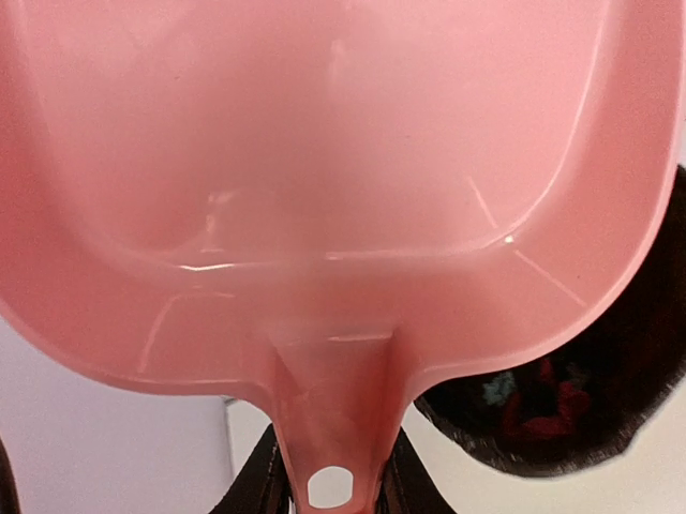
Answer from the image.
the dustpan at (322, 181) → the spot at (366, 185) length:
9 millimetres.
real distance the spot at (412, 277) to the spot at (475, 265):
15 millimetres.
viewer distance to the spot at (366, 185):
76 millimetres.
